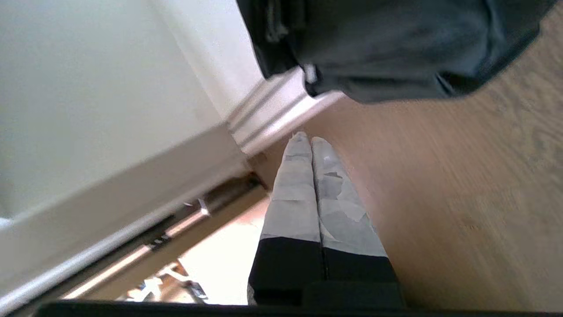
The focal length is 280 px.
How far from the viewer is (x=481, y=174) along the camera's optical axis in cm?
35.0

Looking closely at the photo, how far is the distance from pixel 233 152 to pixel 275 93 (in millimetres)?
280

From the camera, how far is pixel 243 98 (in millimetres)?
511

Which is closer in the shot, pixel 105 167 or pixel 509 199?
pixel 509 199

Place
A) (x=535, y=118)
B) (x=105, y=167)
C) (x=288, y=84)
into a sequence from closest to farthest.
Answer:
(x=535, y=118)
(x=288, y=84)
(x=105, y=167)

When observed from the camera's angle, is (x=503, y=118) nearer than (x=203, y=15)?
Yes

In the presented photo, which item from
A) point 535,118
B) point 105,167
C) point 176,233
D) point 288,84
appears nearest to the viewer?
point 535,118

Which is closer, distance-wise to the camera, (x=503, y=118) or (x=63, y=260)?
(x=503, y=118)

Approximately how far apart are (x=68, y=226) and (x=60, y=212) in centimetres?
2.8

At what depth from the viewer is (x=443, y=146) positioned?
367mm

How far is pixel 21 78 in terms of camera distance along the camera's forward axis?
51.0cm

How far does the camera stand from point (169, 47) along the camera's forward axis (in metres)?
0.65

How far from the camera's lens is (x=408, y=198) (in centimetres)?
44.8

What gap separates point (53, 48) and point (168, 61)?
208 mm

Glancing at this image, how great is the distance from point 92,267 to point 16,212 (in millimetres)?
233

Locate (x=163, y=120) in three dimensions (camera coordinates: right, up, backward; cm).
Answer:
(-26.0, 8.2, -61.8)

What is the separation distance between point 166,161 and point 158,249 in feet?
0.77

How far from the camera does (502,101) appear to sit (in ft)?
0.98

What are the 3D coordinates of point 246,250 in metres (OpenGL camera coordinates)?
(-0.145, -0.367, -1.121)

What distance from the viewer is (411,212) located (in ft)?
1.50

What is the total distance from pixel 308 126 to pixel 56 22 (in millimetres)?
536

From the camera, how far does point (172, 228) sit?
0.74 meters

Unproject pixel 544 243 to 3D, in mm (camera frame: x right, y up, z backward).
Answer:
(318, -104, -339)
